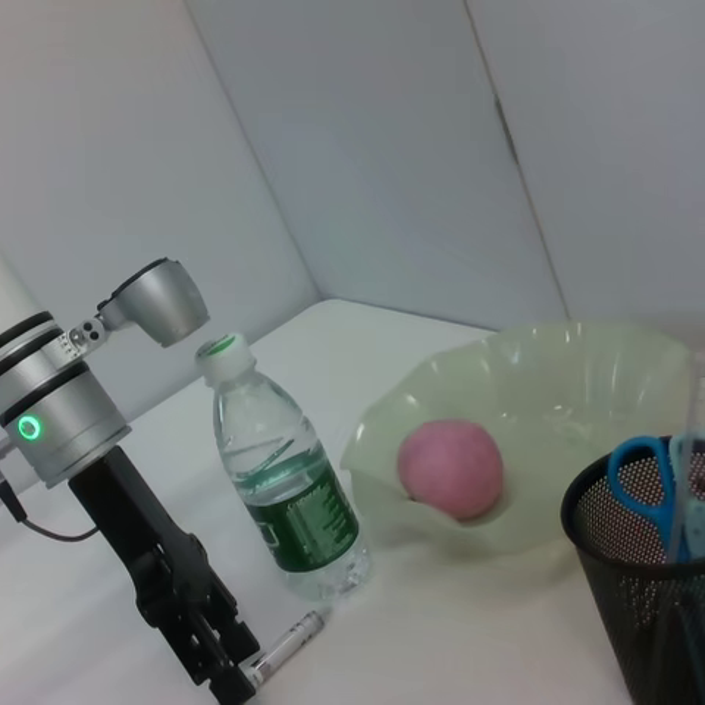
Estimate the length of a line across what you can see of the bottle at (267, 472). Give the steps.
Real span: about 5.6 cm
Endpoints: (236, 488), (320, 446)
Apparent span = sqrt((320 - 236)^2 + (488 - 446)^2) = 94 px
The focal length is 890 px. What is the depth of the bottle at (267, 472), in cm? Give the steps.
Depth = focal length * real span / apparent span = 890 * 5.6 / 94 = 53.0 cm
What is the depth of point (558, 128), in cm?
58.2
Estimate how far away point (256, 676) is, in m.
0.515
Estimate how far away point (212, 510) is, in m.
0.717
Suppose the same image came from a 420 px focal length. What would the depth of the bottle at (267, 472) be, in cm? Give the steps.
Depth = focal length * real span / apparent span = 420 * 5.6 / 94 = 25.0 cm
